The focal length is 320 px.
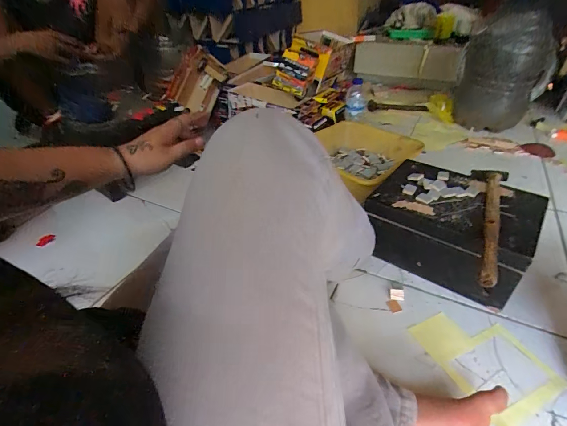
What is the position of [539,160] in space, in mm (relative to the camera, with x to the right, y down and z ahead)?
(809, -165, 1013)

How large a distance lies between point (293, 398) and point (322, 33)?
46.77 inches

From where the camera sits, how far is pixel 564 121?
1226 millimetres

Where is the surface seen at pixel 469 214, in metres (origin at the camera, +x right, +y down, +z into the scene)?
(0.335, 0.003, 0.576)

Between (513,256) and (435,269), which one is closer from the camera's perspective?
(513,256)

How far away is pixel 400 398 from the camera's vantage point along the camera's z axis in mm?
403

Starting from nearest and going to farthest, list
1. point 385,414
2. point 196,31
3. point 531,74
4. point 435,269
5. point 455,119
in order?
point 385,414 < point 435,269 < point 531,74 < point 455,119 < point 196,31

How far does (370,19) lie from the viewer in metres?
2.068

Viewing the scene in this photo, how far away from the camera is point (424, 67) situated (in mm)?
1667

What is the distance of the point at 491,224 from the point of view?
1.739ft

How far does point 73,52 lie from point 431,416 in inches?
44.12

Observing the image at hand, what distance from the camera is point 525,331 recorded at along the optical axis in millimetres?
532

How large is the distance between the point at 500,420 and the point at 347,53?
107.4cm

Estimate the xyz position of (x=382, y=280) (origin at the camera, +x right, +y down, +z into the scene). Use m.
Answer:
(0.196, 0.133, 0.636)

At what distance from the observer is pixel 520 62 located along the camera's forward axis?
40.85 inches

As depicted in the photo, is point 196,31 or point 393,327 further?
point 196,31

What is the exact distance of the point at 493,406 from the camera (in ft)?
1.239

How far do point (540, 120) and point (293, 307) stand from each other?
147.4cm

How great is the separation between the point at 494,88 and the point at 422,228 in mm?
835

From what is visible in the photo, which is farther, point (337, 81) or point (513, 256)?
point (337, 81)

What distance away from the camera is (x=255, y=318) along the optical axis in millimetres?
214

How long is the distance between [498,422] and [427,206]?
0.341 metres

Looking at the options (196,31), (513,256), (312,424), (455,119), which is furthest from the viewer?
(196,31)
